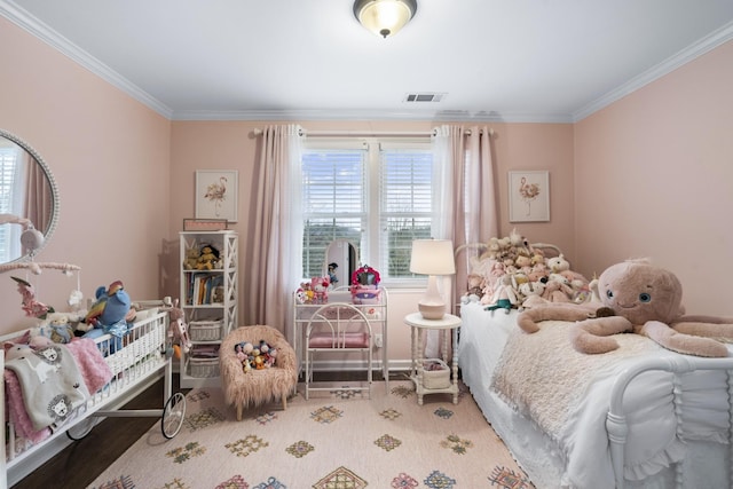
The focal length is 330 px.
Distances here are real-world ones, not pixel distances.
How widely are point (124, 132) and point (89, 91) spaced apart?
370mm

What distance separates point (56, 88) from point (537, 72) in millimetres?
3185

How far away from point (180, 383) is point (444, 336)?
7.73 ft

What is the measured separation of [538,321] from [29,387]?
233cm

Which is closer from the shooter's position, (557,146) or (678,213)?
(678,213)

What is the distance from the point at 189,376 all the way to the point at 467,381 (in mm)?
2365

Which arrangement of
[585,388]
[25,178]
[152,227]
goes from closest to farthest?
1. [585,388]
2. [25,178]
3. [152,227]

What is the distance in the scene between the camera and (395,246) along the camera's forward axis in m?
3.31

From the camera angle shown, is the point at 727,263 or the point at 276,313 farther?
the point at 276,313

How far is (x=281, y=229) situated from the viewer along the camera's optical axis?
310cm

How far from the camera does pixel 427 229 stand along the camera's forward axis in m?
3.32

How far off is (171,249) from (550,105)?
12.5ft

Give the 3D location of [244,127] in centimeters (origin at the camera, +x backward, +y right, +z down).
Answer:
(-320, -117, -112)

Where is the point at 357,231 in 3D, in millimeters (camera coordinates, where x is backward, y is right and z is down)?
(-3303, -85, -124)

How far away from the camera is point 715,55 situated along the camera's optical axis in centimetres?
203

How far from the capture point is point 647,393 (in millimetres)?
1182

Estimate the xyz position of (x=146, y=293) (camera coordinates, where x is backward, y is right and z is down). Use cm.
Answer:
(-292, -193, 43)

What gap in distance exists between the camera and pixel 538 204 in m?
3.29

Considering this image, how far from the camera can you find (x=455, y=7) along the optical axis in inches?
68.2

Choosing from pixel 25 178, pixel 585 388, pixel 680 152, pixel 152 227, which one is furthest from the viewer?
pixel 152 227

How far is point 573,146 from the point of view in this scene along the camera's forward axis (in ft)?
10.9

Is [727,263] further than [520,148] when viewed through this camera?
No

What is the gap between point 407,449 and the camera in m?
2.00
